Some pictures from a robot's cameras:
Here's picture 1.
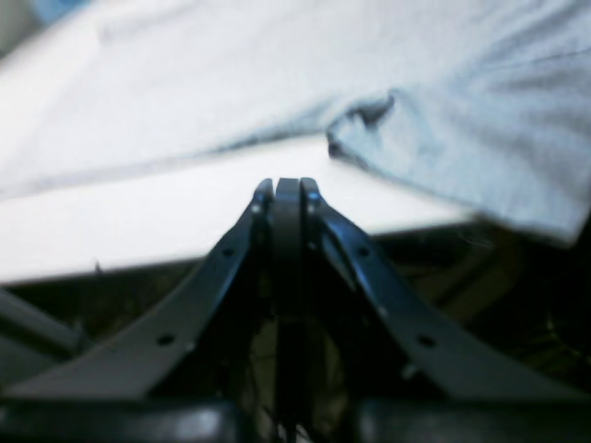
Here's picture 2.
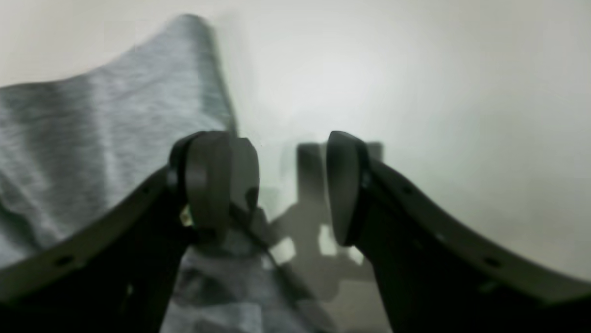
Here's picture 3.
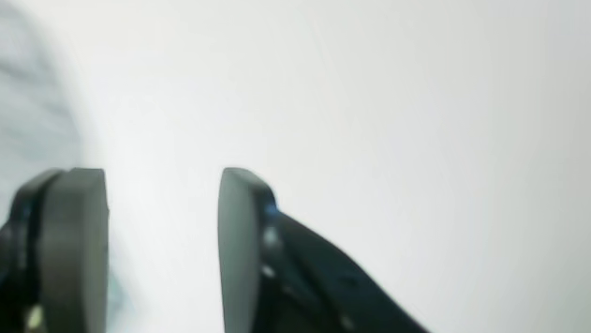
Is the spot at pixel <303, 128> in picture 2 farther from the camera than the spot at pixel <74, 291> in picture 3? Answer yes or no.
yes

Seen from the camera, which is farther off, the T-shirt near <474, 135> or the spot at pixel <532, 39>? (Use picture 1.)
the spot at pixel <532, 39>

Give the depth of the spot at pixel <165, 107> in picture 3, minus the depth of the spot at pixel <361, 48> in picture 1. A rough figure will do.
-5 centimetres

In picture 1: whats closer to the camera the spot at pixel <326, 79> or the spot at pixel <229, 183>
the spot at pixel <229, 183>

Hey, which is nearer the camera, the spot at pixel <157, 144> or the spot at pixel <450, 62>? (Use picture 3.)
the spot at pixel <157, 144>

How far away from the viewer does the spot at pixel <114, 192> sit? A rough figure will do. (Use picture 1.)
30 centimetres

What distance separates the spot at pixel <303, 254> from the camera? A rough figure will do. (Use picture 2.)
14 centimetres

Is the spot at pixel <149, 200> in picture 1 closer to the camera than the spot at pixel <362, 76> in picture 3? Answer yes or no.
yes

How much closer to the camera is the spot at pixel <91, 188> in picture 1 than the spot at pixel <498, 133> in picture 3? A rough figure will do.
8 centimetres

